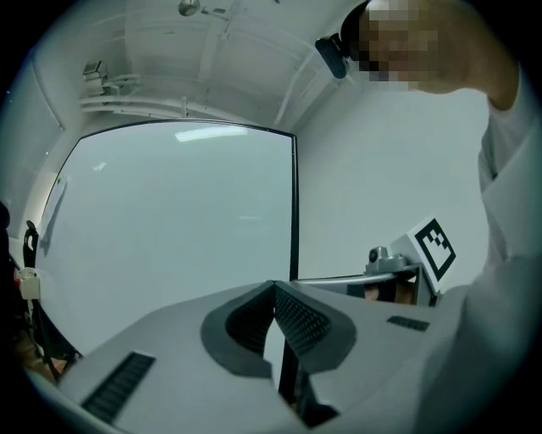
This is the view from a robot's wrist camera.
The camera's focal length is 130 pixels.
sensor-to-point at (368, 125) distance: 34 in
distance from camera to the bare whiteboard at (170, 230): 9 in
the point at (323, 209) depth value: 49 in
the point at (235, 255) camera distance: 10 in
the point at (388, 197) camera depth: 27 in
